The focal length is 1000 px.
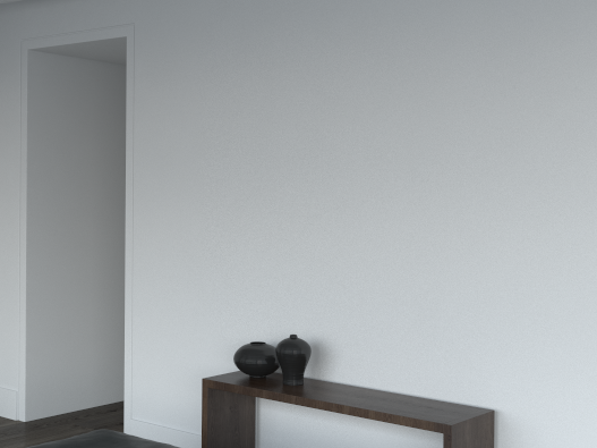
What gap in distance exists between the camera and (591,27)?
165 inches

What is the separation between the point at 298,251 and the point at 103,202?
2339 mm

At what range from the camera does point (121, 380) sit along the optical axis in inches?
283

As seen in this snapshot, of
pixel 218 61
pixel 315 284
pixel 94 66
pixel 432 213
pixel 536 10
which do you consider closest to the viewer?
pixel 536 10

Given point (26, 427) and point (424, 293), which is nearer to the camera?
point (424, 293)

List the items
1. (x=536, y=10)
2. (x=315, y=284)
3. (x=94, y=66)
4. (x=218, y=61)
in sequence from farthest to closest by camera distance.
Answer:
(x=94, y=66), (x=218, y=61), (x=315, y=284), (x=536, y=10)

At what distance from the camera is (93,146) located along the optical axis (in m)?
6.90

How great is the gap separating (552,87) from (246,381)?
6.46 feet

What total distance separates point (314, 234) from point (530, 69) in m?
1.34

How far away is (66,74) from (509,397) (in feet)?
12.3

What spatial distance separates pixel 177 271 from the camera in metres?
5.63

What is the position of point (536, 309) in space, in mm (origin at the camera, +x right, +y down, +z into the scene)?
(997, 356, 4374)

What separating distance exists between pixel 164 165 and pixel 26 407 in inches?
80.2

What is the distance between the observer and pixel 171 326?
5672 millimetres

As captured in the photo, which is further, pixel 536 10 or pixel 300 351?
pixel 300 351

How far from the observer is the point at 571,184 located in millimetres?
4263

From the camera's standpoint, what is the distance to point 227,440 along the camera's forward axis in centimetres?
508

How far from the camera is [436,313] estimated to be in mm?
4656

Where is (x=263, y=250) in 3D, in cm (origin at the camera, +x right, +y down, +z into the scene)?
(-19, 14, 525)

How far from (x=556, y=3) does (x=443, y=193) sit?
947 millimetres

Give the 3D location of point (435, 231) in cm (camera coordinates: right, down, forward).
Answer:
(62, 3, 465)

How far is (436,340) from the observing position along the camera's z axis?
15.3 feet
